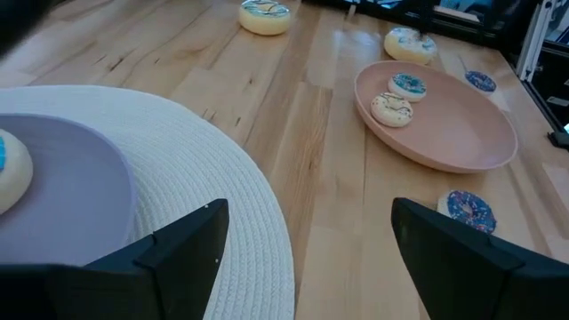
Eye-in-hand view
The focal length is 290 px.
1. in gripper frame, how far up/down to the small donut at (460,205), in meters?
0.067 down
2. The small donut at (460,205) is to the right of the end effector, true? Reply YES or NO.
YES.
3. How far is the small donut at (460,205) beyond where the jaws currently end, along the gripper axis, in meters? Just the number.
0.129
